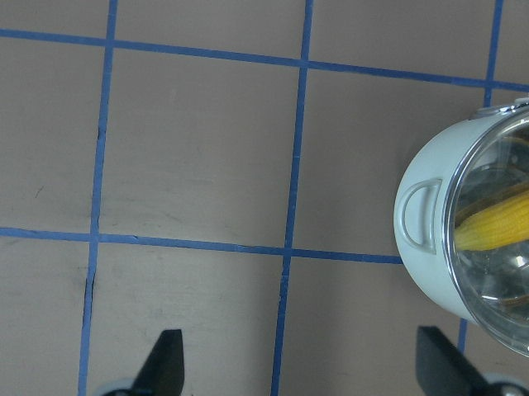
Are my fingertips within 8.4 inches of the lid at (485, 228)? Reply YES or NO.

NO

